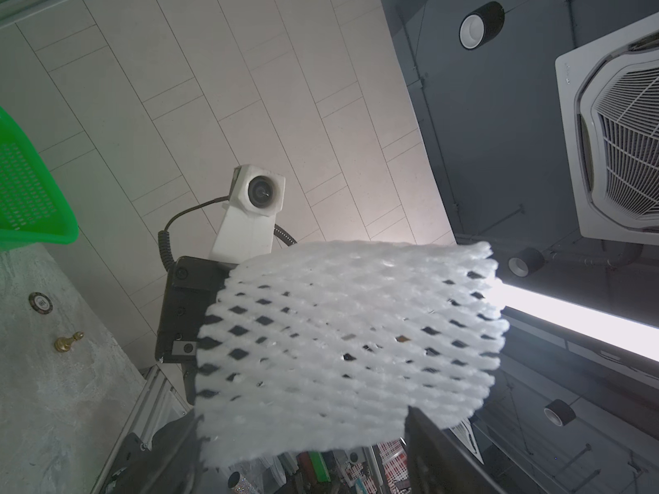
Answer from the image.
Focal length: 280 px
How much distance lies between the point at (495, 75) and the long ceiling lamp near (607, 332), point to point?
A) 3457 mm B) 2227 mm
B
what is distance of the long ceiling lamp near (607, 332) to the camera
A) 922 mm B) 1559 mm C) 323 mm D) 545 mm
D
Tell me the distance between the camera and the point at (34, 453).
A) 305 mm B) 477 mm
A
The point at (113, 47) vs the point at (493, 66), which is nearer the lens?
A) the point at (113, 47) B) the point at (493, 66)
A
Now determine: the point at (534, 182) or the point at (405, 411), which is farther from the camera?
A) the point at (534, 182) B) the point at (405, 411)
A
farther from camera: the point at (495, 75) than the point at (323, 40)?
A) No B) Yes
B
